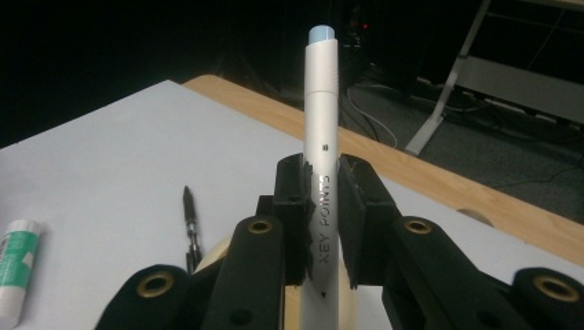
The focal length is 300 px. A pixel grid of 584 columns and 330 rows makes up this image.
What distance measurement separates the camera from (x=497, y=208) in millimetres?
394

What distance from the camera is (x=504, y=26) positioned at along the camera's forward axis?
1.36 m

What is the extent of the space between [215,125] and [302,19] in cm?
115.1

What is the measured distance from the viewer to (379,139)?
1558 millimetres

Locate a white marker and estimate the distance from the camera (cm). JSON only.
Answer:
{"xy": [321, 124], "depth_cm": 9.7}

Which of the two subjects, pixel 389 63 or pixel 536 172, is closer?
pixel 536 172

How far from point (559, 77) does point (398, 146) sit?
2.362ft

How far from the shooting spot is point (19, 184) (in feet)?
1.14

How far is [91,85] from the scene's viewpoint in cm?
72.5

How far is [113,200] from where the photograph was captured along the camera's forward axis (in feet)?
1.11

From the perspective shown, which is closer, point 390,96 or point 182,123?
point 182,123

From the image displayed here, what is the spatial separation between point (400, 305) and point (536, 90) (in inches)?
67.79

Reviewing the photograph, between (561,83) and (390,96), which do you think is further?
(390,96)

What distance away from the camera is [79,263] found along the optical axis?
280 mm

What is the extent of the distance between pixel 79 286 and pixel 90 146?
21.4cm

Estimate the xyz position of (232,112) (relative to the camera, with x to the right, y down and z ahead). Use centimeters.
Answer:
(-9.8, -8.7, 49.3)

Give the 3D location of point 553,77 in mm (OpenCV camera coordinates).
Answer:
(1129, -377, 1284)

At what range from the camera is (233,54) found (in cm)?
157.0
